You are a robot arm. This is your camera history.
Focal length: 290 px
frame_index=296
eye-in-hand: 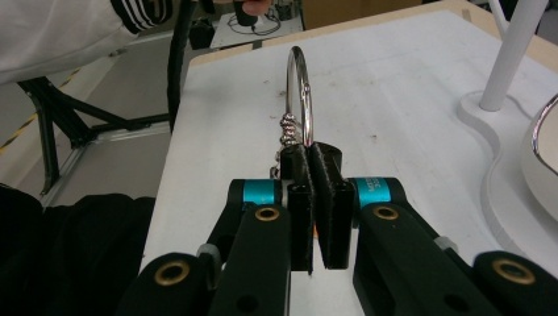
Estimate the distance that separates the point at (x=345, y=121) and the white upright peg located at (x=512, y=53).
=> Approximately 6.8 inches.
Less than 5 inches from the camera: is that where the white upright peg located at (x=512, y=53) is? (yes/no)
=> No.
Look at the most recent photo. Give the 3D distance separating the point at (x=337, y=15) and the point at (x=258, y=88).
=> Approximately 61.4 inches.
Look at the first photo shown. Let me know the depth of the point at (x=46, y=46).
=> Approximately 12.7 inches.
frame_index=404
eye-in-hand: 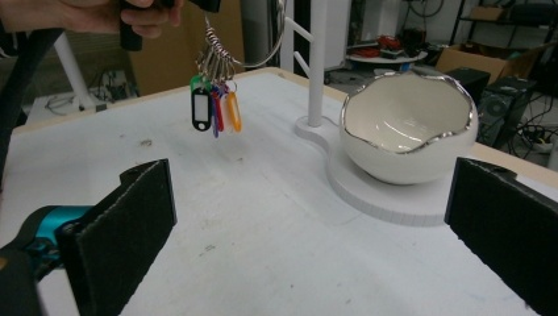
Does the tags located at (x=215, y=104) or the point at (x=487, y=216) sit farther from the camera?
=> The tags located at (x=215, y=104).
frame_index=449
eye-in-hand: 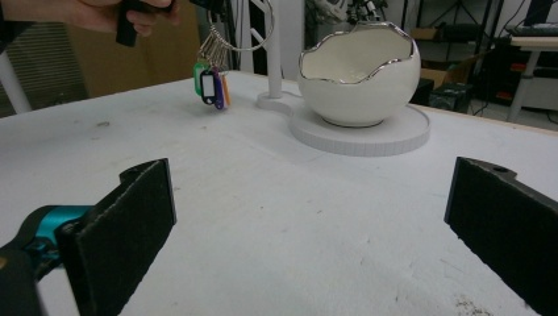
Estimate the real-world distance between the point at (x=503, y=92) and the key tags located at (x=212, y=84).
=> Approximately 99.2 inches.
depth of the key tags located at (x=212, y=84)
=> Approximately 15.5 inches.
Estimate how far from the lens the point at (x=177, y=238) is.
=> Approximately 7.7 inches.
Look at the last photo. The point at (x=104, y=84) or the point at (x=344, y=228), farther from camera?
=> The point at (x=104, y=84).
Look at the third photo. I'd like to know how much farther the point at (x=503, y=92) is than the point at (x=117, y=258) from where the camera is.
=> Approximately 81.4 inches.
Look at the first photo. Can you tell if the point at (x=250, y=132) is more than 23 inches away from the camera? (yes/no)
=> No.
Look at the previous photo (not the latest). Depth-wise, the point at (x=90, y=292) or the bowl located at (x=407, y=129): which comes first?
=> The point at (x=90, y=292).
